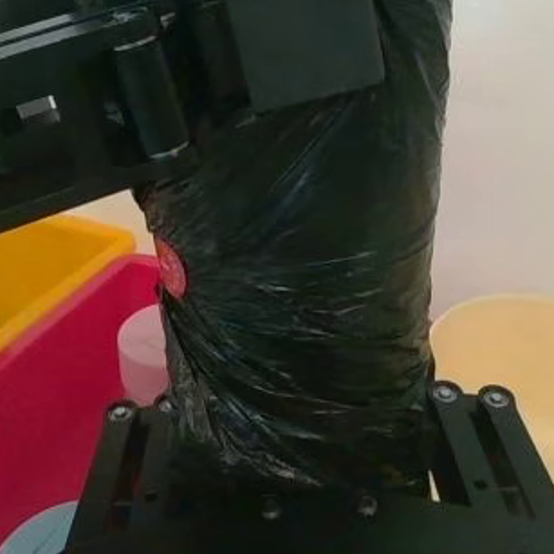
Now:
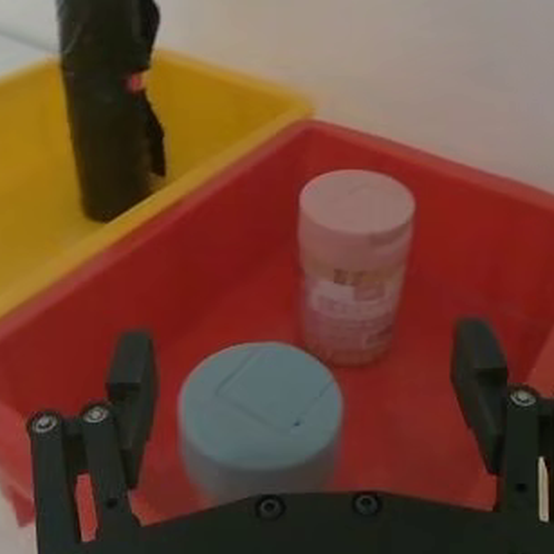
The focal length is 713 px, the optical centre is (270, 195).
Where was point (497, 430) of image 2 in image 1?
on the gripper
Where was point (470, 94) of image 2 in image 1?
hidden
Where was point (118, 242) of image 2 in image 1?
out of view
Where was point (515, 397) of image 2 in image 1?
on the gripper
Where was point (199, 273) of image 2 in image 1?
[26, 429]
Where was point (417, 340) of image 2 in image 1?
hidden
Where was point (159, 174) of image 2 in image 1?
out of view
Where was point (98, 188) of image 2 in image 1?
out of view
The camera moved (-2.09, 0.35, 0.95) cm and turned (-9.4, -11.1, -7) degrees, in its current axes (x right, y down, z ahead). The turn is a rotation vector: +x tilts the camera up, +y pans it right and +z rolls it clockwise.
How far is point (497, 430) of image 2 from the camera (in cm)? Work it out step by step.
Same point in image 1: it moves with the camera, so can't triangulate
Estimated depth: about 14.7 cm
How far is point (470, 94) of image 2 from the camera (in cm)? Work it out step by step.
Same point in image 1: hidden, so can't triangulate
Estimated depth: about 44.4 cm
